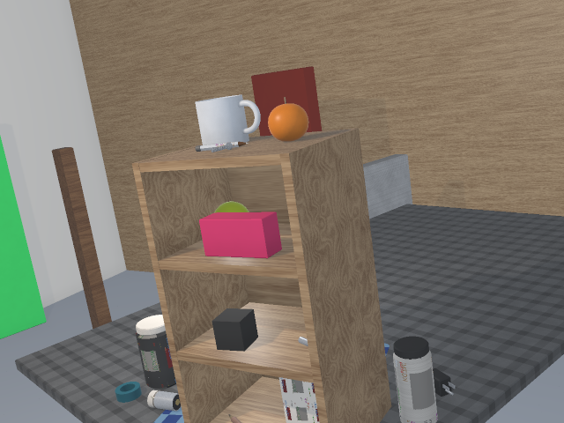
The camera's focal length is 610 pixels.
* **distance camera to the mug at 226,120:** 1007 millimeters.
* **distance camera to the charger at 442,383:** 1102 millimeters.
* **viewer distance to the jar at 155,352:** 1268 millimeters.
